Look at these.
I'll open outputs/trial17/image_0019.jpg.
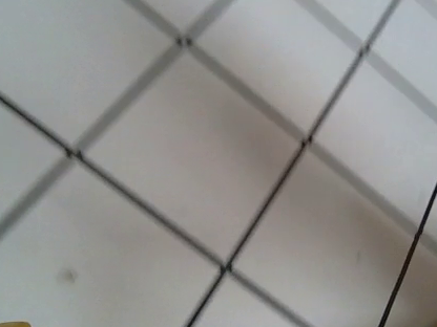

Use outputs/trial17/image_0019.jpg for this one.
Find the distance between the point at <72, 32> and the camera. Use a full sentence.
The depth of the point at <72, 32> is 24.2 centimetres.
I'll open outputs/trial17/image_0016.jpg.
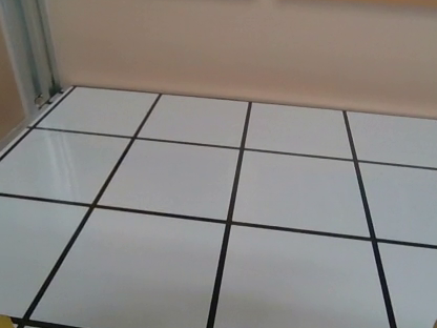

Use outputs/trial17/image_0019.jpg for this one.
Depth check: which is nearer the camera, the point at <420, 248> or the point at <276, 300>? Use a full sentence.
Of the point at <420, 248> and the point at <276, 300>, the one in front from the camera's view is the point at <276, 300>.
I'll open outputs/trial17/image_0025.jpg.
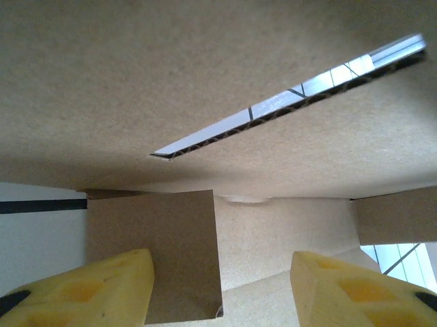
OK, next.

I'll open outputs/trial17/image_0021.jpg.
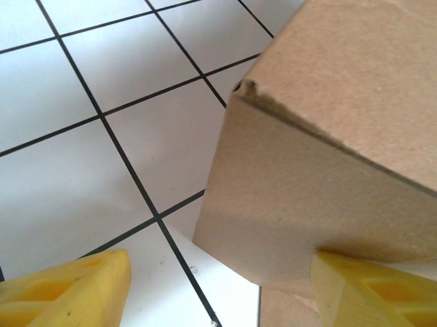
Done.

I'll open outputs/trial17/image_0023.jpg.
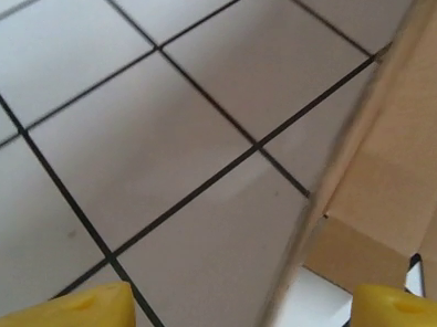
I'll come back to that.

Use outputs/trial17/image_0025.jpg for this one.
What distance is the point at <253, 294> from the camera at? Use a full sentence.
The point at <253, 294> sits 15.4 centimetres from the camera.
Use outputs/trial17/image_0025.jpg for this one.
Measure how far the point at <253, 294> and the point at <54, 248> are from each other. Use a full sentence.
The point at <54, 248> lies at a distance from the point at <253, 294> of about 10.9 centimetres.
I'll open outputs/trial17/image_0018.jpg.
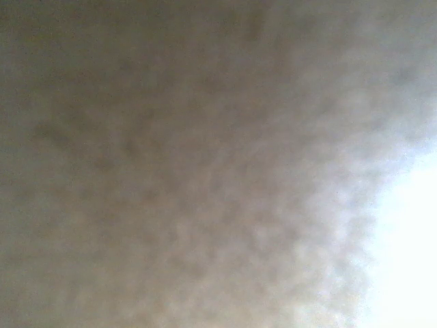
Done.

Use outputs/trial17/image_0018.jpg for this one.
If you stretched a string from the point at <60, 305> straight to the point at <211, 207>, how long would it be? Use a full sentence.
The real-world distance between the point at <60, 305> and the point at <211, 207> is approximately 2.1 centimetres.
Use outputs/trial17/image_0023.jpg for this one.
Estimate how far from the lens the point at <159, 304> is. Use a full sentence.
The distance between the lens and the point at <159, 304> is 21.4 centimetres.
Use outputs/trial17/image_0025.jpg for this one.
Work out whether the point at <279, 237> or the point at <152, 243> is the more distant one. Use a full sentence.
For the point at <279, 237> versus the point at <152, 243>, the deeper object is the point at <279, 237>.
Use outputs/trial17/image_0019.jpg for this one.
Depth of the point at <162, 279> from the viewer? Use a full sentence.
As far as I can tell, the point at <162, 279> is 20.9 centimetres from the camera.
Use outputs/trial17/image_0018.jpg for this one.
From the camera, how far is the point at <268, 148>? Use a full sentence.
The distance from the camera to the point at <268, 148> is 2.4 centimetres.
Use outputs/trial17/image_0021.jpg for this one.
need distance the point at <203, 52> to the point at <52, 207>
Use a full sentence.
The 3D distance between the point at <203, 52> and the point at <52, 207> comes to 19.4 centimetres.
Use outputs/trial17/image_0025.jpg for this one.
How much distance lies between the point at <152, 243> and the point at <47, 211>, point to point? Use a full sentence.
The point at <47, 211> lies at a distance from the point at <152, 243> of about 3.8 centimetres.
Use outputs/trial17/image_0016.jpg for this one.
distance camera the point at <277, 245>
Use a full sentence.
From the lens, the point at <277, 245> is about 27.3 centimetres away.
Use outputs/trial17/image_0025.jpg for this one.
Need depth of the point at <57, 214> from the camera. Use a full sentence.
The camera is separated from the point at <57, 214> by 9.6 centimetres.
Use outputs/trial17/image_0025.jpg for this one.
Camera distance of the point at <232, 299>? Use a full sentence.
The camera is separated from the point at <232, 299> by 14.2 centimetres.
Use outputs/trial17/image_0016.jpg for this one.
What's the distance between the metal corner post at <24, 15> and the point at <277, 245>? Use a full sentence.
Between the metal corner post at <24, 15> and the point at <277, 245>, the distance is 37.9 centimetres.
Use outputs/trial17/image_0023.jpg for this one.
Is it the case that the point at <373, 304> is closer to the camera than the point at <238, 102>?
Yes
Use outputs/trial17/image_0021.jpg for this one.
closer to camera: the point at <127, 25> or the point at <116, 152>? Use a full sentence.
Looking at the point at <127, 25> and the point at <116, 152>, the camera sits closer to the point at <116, 152>.
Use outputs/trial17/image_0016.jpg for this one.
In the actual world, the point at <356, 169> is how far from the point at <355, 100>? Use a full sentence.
Taking depth into account, the point at <356, 169> and the point at <355, 100> are 15.4 centimetres apart.
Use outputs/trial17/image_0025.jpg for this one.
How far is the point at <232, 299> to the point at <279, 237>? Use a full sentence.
Between the point at <232, 299> and the point at <279, 237>, the distance is 5.9 centimetres.
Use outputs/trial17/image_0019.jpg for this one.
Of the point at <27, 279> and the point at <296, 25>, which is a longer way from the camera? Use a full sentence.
Between the point at <27, 279> and the point at <296, 25>, the greater distance from the camera belongs to the point at <296, 25>.
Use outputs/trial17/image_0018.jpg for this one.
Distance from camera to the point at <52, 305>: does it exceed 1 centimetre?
Yes
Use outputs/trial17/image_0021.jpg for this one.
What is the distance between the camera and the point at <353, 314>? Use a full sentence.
The estimated depth of the point at <353, 314> from the camera is 6.8 centimetres.
